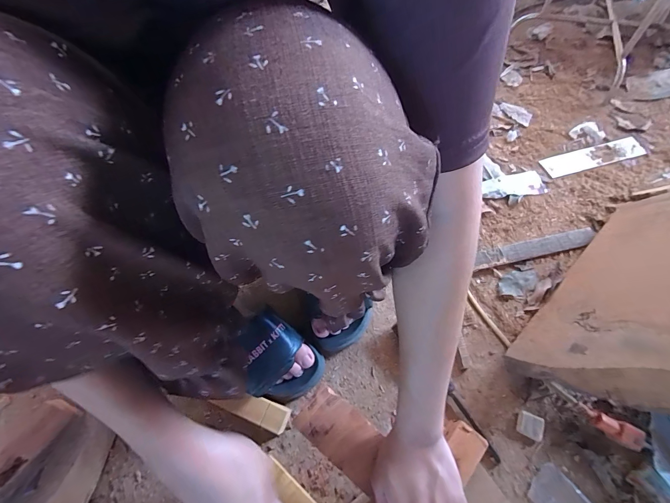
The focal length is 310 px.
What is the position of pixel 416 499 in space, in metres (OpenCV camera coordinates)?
(0.081, 0.244, 0.309)

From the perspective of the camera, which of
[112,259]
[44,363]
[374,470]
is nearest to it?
[112,259]

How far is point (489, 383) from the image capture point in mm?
486

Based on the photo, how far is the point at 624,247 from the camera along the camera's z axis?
0.504m

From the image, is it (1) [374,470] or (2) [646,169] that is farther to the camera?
(2) [646,169]

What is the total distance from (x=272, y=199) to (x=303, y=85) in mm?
38

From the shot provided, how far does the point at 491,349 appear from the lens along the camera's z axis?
50.6cm

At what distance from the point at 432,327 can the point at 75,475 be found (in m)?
0.534

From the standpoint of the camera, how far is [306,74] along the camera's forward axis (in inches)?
4.00

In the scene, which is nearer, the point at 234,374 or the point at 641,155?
the point at 234,374

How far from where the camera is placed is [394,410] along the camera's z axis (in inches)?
18.63

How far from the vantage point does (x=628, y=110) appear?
2.516ft

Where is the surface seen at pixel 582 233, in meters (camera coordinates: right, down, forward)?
(0.460, -0.033, 0.584)

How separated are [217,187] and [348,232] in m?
0.048

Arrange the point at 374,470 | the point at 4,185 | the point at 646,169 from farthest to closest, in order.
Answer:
the point at 646,169
the point at 374,470
the point at 4,185

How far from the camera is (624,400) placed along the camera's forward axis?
12.65 inches

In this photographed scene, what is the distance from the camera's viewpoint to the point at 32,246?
0.099m

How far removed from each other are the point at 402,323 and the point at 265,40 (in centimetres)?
24.8

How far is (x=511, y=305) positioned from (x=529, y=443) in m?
0.203

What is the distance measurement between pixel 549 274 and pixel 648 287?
14.7cm

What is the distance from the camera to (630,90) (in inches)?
31.27

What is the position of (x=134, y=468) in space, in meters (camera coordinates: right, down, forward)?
(-0.290, 0.314, 0.454)

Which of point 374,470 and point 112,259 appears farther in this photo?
point 374,470
